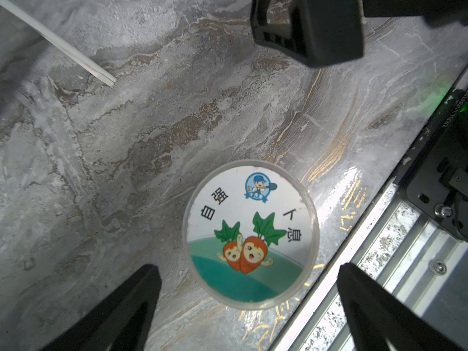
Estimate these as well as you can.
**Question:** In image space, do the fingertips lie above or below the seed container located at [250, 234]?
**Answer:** below

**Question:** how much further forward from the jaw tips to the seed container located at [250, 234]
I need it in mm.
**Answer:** 25

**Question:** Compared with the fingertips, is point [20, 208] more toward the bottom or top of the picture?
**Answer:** top

